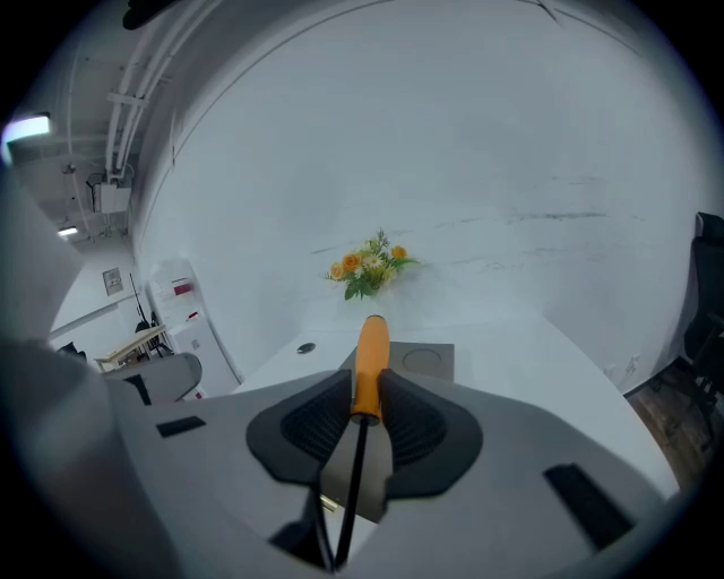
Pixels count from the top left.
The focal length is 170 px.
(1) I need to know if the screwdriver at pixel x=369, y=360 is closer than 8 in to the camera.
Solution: yes
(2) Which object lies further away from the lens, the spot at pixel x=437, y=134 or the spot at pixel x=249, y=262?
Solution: the spot at pixel x=249, y=262
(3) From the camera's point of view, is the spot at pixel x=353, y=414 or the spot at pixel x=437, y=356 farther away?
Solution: the spot at pixel x=437, y=356
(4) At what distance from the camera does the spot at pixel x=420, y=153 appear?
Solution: roughly 14.5 in
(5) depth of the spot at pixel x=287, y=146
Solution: roughly 17.8 in
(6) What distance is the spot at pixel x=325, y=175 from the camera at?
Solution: roughly 17.8 in
